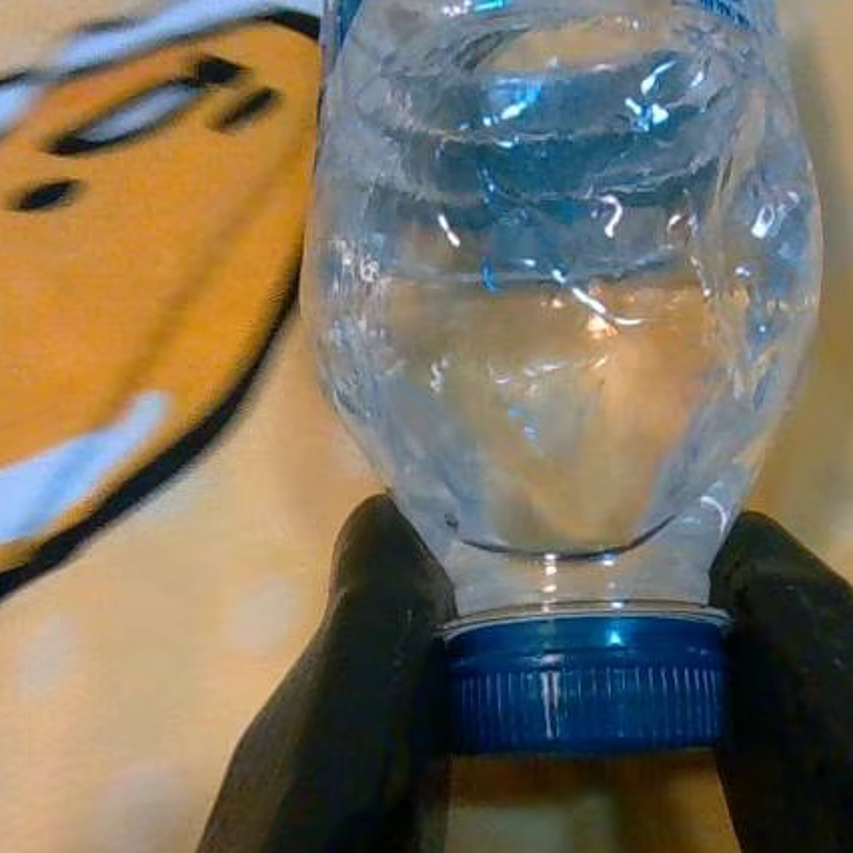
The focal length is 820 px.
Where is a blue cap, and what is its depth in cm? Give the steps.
Location: (585, 677)
Edges: (584, 613), (591, 755)
Size in the image = √((591 - 584)² + (755 - 613)²) = 142 px
Physical size ≈ 1.3 cm
Depth = focal length · physical size / size in the image = 820 · 1.3 / 142 = 7.5 cm
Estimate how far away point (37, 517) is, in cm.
11.5
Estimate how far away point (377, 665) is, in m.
0.07
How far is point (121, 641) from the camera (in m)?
0.10
